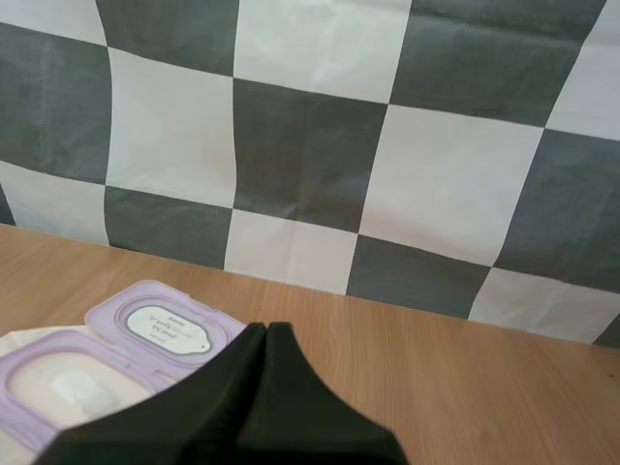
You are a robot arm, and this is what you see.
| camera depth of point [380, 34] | 341 mm |
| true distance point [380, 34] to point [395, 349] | 314 mm |
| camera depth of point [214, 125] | 412 mm |
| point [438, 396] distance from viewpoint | 352 mm |
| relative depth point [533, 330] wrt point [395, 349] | 64 mm |
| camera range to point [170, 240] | 473 mm |
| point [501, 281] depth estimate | 439 mm |
